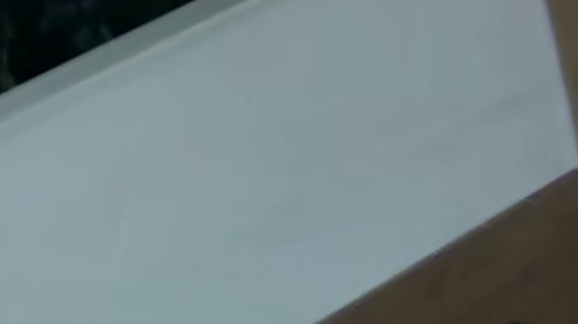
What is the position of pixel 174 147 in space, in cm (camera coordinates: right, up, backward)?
(-11.3, 1.4, -52.5)

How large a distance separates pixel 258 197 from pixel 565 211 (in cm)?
37.1

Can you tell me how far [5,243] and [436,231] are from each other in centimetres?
48.4

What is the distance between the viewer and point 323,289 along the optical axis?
62.5 centimetres

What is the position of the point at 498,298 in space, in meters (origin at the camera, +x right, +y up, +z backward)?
(0.212, -0.140, -0.585)

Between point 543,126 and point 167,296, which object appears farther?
point 543,126

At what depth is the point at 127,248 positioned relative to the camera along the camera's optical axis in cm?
52.3

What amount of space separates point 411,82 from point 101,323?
1.387 feet

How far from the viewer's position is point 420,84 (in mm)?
632

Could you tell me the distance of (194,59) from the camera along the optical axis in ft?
1.707

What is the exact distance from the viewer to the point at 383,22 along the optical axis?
0.600 metres

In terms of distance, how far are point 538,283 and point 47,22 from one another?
79.5 centimetres

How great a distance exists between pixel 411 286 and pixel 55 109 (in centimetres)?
43.8

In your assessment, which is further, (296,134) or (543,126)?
(543,126)

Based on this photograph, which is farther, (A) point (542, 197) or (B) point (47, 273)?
(A) point (542, 197)

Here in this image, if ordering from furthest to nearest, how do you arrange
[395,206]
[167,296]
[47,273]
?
1. [395,206]
2. [167,296]
3. [47,273]

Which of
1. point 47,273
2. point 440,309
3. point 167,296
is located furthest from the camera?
point 440,309

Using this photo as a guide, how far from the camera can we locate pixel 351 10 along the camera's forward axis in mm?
582

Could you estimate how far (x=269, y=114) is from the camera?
561 millimetres

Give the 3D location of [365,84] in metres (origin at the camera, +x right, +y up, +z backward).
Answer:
(0.079, 0.083, -0.603)

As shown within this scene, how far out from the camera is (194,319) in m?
0.567

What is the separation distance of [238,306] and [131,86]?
0.262 metres

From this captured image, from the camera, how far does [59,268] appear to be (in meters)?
0.500
